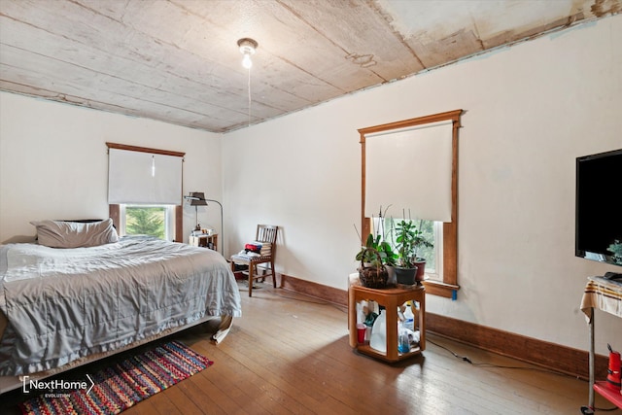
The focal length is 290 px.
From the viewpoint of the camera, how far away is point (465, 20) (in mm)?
2029

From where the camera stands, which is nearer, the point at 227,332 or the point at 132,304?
the point at 132,304

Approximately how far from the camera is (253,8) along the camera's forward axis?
1887 millimetres

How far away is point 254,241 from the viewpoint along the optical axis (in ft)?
15.1

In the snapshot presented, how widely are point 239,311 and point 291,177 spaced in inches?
78.9

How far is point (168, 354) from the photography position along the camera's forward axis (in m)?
2.38

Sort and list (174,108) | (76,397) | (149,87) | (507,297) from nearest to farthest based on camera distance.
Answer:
(76,397) < (507,297) < (149,87) < (174,108)

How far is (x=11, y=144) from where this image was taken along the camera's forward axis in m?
3.30

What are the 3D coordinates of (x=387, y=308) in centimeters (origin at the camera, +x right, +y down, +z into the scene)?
(59, 79, 221)

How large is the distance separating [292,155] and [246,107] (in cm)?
88

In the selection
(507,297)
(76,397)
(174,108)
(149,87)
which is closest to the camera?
(76,397)

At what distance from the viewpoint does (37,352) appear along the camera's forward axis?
1723 millimetres

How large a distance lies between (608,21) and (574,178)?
1083mm

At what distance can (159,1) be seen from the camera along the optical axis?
6.00 feet

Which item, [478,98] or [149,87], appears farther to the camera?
[149,87]

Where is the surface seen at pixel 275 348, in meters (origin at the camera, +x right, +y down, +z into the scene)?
(-0.31, 1.24, 2.50)

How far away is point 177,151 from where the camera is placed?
471cm

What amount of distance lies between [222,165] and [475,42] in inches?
167

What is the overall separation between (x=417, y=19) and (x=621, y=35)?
1.36 meters

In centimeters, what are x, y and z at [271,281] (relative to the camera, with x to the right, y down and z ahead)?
(-61, 114, 441)

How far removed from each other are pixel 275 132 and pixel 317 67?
1713 mm

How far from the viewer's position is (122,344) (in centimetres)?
209

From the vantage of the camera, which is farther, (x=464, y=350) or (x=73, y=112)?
(x=73, y=112)
